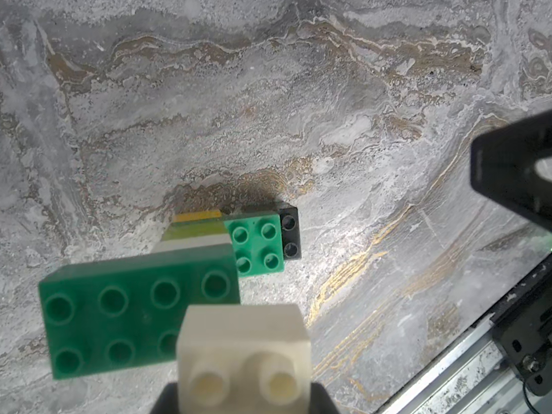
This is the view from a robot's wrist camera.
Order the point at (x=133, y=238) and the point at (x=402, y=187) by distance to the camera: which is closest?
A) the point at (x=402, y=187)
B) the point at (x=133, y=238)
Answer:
B)
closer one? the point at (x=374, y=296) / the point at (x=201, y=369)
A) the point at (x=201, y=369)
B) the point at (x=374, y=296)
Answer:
A)
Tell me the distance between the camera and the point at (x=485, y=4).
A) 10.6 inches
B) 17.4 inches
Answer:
A)
